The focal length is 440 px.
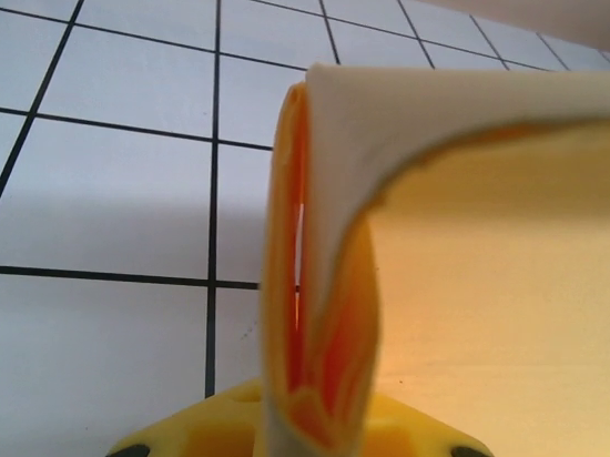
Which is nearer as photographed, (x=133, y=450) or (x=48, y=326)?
(x=133, y=450)

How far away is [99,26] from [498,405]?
1.086 feet

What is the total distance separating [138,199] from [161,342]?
7.9 cm

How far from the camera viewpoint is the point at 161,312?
0.608ft

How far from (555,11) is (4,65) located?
0.62 m

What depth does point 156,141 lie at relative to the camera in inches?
9.80

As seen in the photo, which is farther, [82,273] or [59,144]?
[59,144]

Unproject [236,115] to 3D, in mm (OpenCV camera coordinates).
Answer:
(-44, -73, 284)

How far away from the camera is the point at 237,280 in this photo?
207 mm

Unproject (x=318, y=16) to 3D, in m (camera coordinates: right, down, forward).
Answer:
(0.013, -0.199, 0.413)

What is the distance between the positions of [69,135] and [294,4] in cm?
26.7

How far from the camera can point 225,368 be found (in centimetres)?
17.8

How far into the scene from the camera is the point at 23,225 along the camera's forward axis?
0.19 m

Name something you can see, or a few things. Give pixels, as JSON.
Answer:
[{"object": "box", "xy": [318, 302]}]

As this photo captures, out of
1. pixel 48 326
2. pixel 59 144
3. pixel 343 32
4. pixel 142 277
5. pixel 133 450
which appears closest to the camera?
pixel 133 450

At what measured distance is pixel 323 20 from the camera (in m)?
0.41

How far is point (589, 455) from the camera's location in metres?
0.12

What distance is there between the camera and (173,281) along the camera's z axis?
0.20 m
